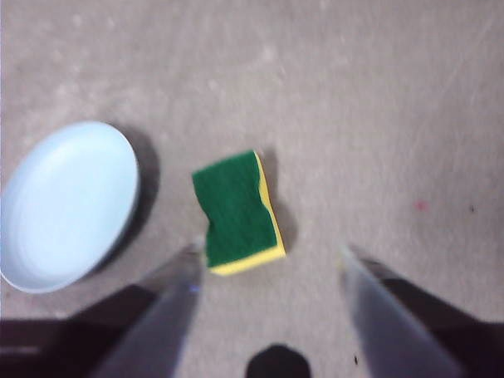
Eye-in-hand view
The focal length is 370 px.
Along the approach vector, what's the offset from the TCP to the sponge? -> 6.3 inches
Horizontal alignment with the sponge requires moving which way, left or right? -> left
